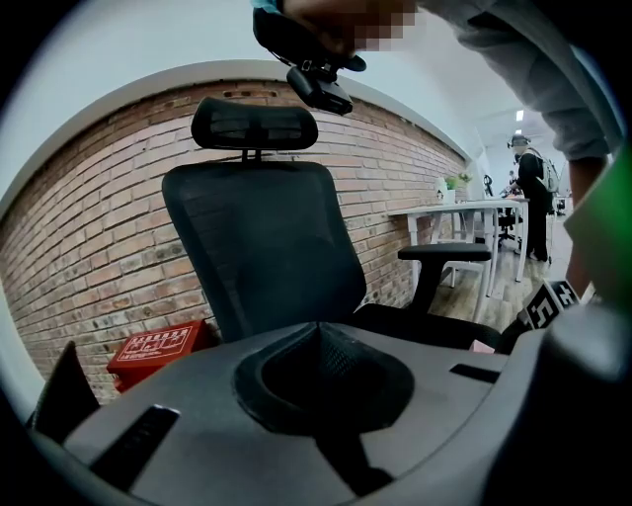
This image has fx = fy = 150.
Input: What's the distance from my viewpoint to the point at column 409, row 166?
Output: 88.6 cm
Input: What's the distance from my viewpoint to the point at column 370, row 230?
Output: 77.9 cm
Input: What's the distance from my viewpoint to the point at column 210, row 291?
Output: 31.3 cm
